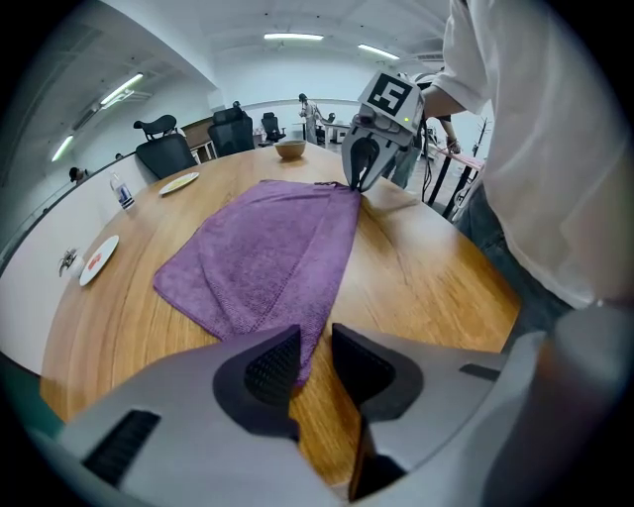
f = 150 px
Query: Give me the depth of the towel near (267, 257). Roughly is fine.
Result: I'd estimate 0.16m.
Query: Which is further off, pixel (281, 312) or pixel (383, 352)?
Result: pixel (281, 312)
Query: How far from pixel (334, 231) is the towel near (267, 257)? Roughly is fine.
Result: Around 0.09m, point to point.
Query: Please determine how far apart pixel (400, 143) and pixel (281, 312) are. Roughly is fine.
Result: Around 0.29m.
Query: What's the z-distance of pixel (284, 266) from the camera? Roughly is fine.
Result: 0.15m.
